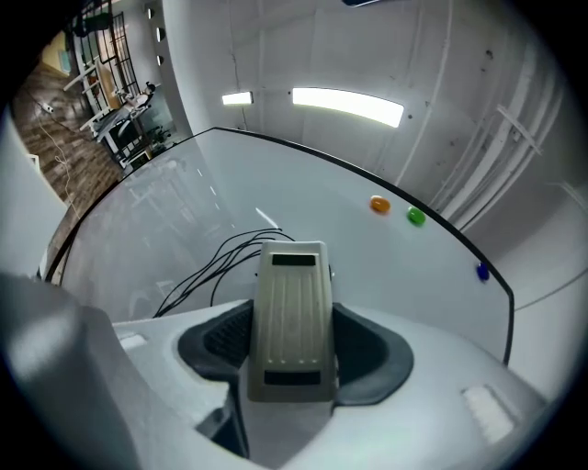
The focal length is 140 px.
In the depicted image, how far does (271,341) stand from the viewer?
0.237 feet

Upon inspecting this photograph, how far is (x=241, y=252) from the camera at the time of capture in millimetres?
145

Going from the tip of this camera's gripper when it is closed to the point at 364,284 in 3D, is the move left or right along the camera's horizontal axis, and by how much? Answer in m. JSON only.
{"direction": "right", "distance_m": 0.074}

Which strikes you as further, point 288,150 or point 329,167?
point 288,150

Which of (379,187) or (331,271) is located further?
(379,187)

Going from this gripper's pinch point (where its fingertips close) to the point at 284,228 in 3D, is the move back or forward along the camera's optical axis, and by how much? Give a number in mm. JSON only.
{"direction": "forward", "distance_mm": 57}

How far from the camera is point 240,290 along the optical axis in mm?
121

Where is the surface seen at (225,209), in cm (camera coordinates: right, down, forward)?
(-9.9, -3.4, 18.6)

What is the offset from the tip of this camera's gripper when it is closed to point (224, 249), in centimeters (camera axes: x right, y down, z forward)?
(-7.2, -3.5, 4.1)

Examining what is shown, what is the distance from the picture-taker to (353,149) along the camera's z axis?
1.88 meters

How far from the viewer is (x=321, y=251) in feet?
0.34

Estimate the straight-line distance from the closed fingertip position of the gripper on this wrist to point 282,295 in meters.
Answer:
0.02

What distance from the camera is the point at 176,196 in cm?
21.6

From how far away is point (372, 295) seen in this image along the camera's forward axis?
0.12m

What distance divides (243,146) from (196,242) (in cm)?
31.0

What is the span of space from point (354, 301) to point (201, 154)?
0.50 meters

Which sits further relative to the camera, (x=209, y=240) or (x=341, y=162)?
(x=341, y=162)

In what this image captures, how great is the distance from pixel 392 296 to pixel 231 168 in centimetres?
33.4

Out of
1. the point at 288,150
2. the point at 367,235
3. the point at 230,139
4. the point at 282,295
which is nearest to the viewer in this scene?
the point at 282,295

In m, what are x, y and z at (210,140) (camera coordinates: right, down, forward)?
(-0.312, -0.345, 0.415)

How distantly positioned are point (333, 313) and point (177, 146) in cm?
81.8

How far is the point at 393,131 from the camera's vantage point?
1347mm

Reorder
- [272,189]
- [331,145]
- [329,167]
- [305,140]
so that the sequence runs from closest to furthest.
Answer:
[272,189] < [329,167] < [331,145] < [305,140]

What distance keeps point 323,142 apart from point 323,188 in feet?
8.36

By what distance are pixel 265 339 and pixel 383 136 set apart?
91.65 inches

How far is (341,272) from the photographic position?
0.13m

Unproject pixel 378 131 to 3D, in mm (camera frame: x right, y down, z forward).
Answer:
(1155, -1396, 1478)
